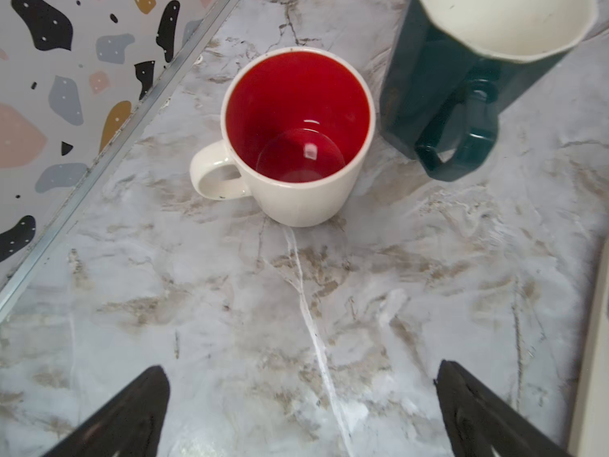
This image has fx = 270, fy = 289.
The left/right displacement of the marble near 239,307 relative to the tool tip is five centimetres to the left.
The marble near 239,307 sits twenty centimetres from the camera.
